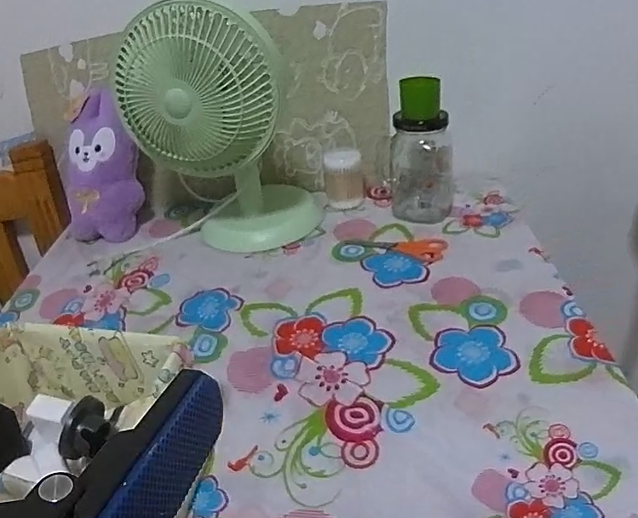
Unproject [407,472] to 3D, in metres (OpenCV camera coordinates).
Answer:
(0.059, 0.159, 0.363)

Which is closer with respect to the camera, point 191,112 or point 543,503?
point 543,503

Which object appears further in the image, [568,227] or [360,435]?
[568,227]

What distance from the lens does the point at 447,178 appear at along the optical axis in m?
0.66

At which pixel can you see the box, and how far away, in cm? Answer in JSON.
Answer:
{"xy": [50, 367], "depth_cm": 42.5}

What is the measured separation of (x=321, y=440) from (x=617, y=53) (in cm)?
71.3

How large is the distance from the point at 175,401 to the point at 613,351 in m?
1.13

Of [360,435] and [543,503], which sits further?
[360,435]

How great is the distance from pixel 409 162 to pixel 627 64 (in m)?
0.41

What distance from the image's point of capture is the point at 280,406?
0.44m

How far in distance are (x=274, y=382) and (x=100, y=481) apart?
39.3 centimetres

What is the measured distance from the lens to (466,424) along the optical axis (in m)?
0.39

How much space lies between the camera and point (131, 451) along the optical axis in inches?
3.47

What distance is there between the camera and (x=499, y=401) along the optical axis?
40.5cm

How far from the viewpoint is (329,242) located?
2.210 ft

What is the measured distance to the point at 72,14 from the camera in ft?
2.27

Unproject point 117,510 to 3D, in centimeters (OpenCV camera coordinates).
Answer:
(-3.5, 4.1, 7.5)

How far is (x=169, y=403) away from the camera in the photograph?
0.338 ft
